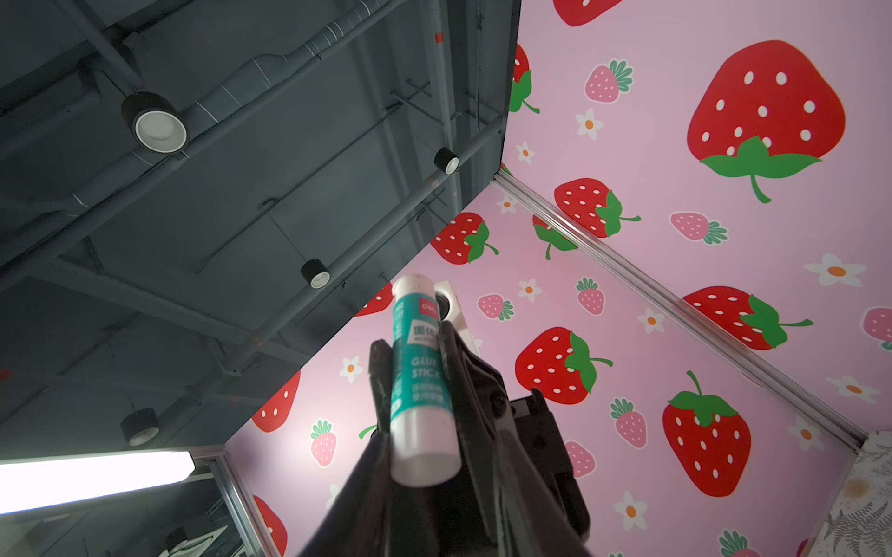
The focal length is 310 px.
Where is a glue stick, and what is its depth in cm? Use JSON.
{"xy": [425, 465], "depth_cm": 8.2}
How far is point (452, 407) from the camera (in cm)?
9.7
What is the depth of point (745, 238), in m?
0.542
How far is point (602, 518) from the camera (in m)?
0.623
